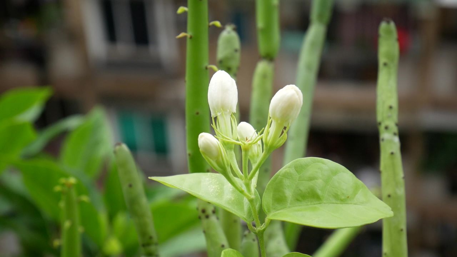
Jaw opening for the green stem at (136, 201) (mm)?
12 millimeters.
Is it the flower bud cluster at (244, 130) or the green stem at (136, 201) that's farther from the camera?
The green stem.
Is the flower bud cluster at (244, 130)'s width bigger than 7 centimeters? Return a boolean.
False
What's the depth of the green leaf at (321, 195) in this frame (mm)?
290 millimeters.
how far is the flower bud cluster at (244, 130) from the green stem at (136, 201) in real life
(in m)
0.106 meters.
